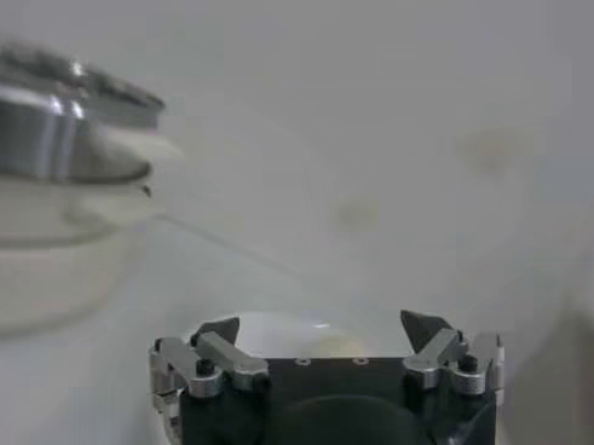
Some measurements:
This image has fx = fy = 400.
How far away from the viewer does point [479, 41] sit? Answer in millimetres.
It's roughly 562 millimetres from the lens.
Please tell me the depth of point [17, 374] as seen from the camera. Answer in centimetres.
I'd say 28.9 centimetres.
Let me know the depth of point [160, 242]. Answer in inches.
Close to 22.1 inches.
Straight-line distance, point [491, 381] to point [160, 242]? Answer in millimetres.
approx 490 millimetres
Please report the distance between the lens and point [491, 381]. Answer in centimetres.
The camera is 15.2 centimetres from point [491, 381].
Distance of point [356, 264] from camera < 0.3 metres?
No.
